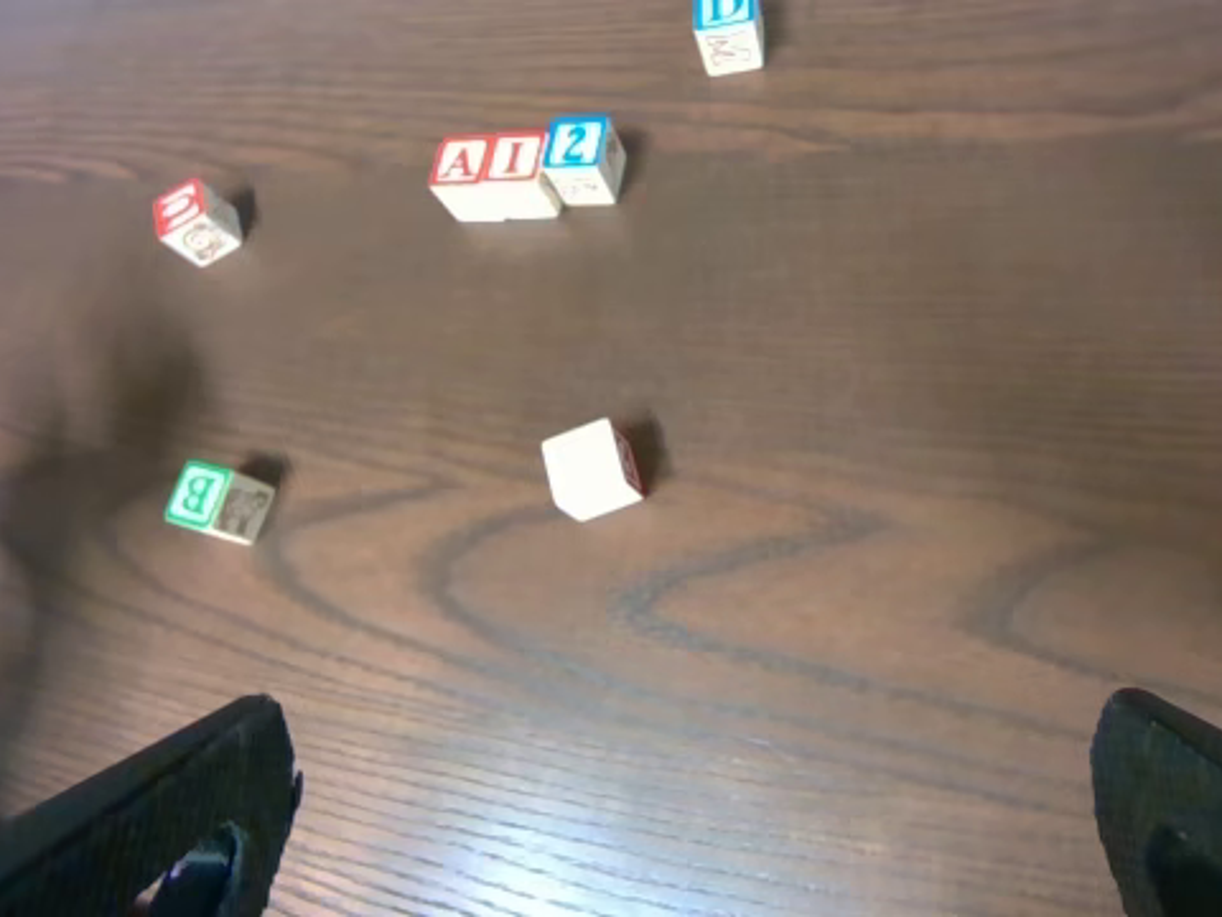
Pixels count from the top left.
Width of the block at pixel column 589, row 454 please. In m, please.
A gripper closing on the block at pixel column 589, row 454 needs an opening of about 0.035 m.
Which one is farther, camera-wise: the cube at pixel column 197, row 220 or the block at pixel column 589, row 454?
Of the two, the cube at pixel column 197, row 220 and the block at pixel column 589, row 454, the farther is the cube.
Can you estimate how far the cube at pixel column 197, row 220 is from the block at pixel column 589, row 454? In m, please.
Measured in 3D, the distance from the block at pixel column 589, row 454 to the cube at pixel column 197, row 220 is 0.285 m.
